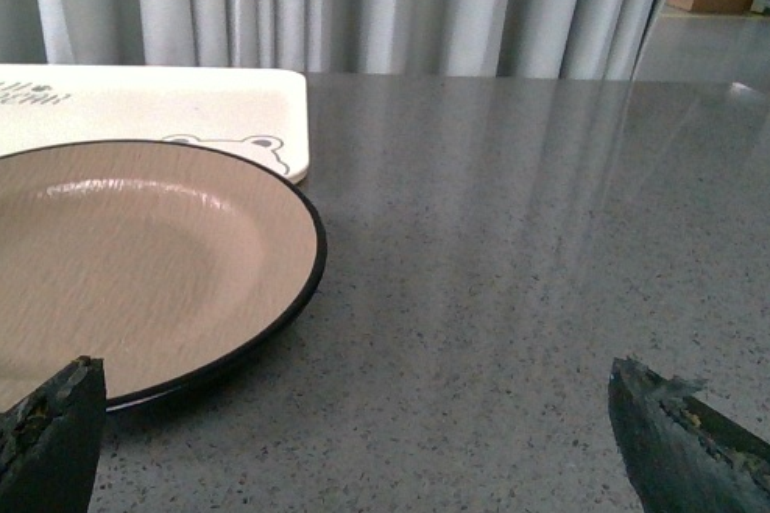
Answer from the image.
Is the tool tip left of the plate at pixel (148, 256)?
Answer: no
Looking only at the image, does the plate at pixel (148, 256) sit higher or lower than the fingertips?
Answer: higher
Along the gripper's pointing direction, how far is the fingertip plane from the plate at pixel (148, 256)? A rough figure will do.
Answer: 8 in
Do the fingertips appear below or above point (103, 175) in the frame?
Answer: below
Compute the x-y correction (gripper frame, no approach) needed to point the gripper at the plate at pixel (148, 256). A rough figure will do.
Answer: left 3 in / down 4 in
